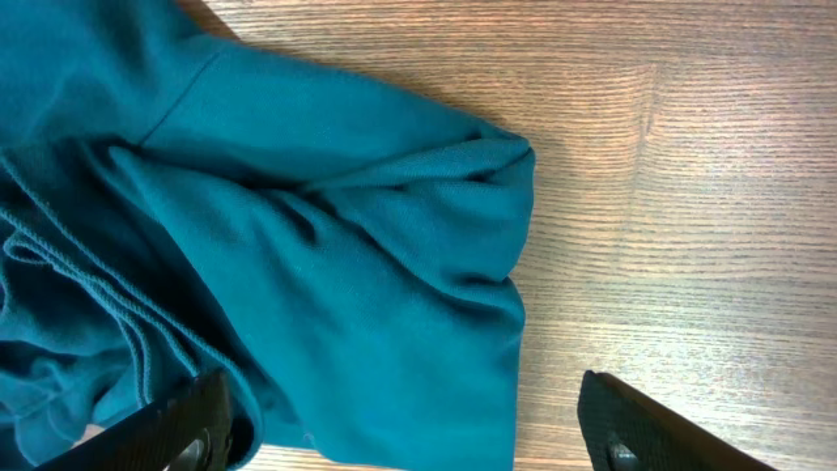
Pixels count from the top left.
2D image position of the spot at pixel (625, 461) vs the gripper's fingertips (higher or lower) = lower
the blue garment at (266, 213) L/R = left
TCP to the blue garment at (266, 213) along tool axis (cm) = 9.8
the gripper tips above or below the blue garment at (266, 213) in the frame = below
